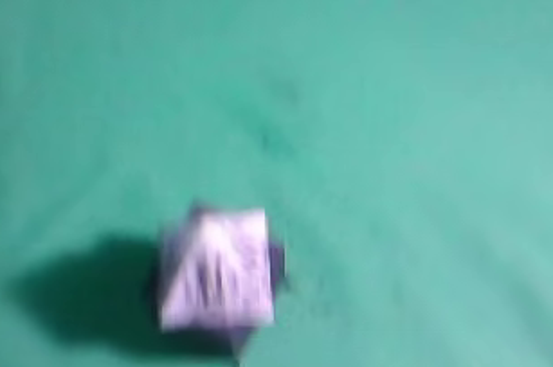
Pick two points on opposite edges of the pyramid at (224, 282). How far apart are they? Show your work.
Actual span ≈ 6.7 cm
Edge pixels: (155, 280), (279, 284)
Span in pixels = √((279 - 155)² + (284 - 280)²) = 124 px
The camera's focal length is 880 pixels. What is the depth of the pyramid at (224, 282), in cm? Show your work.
Distance = focal length × actual span / span in pixels = 880 × 6.7 / 124 = 47.5 cm
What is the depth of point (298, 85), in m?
0.608
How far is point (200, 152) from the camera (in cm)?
58.9
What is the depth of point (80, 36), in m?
0.641
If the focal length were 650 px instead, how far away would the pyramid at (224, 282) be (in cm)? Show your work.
Distance = focal length × actual span / span in pixels = 650 × 6.7 / 124 = 35.1 cm
